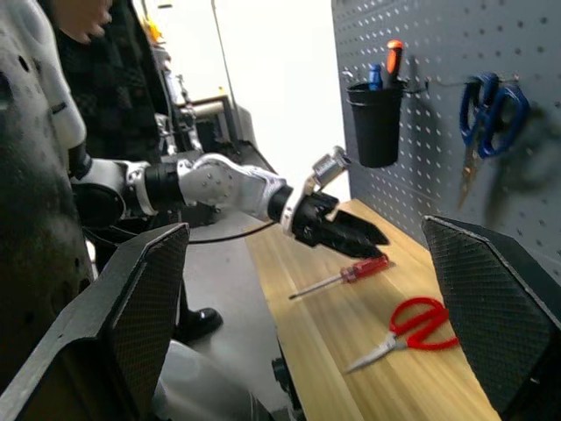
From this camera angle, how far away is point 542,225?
349mm

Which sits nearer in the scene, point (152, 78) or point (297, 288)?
point (297, 288)

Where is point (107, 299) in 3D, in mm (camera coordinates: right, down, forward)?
(-31, 16, 63)

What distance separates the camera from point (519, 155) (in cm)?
35.0

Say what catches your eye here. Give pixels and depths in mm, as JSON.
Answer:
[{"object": "small red-handled screwdriver", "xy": [346, 274], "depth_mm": 563}]

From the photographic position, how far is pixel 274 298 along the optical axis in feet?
1.820

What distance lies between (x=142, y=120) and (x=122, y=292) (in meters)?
0.933

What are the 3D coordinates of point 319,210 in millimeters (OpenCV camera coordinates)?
(56, 0, 441)

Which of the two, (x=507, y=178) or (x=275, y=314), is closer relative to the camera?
(x=507, y=178)

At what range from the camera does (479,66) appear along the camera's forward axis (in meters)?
0.370

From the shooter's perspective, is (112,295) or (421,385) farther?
(421,385)

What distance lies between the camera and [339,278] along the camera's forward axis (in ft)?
1.851

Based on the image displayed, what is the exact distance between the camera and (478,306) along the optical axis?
0.078m

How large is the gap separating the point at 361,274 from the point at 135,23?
82.9 centimetres

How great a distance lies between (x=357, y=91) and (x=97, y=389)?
0.486 meters

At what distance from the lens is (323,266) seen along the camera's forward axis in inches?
24.13

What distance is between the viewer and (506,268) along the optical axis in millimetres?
69

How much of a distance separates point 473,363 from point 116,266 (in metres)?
0.085
